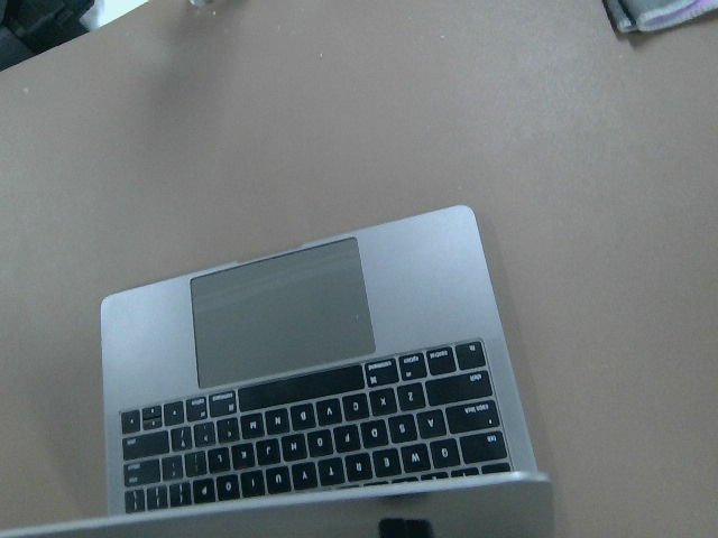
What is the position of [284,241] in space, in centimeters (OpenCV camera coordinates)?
(-5.9, -2.0, 40.0)

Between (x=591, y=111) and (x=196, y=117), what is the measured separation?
0.315 metres

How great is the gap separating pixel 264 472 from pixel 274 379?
63 mm

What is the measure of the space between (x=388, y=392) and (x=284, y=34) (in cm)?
31.1

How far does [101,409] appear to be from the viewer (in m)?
0.411

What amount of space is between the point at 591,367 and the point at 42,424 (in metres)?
0.422

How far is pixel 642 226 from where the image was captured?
33.5cm

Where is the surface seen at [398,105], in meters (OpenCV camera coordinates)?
(0.030, -0.125, 0.400)

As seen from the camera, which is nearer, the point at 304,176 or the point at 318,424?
the point at 318,424

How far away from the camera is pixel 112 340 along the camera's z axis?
0.417m

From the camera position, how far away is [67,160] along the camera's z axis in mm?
476

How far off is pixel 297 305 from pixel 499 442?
6.52 inches

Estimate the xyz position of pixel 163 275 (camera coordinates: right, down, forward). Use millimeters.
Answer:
(-160, 6, 422)

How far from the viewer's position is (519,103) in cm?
37.5

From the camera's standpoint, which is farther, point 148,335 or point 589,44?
point 148,335

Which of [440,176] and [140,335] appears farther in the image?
[140,335]

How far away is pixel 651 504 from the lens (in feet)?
0.990

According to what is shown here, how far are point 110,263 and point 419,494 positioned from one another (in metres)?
0.349

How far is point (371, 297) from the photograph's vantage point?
1.204 feet

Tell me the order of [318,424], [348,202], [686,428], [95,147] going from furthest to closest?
[95,147]
[348,202]
[318,424]
[686,428]

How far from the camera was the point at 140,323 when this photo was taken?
0.413 meters

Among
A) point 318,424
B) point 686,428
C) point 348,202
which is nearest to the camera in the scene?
point 686,428

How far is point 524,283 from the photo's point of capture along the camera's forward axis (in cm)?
34.7
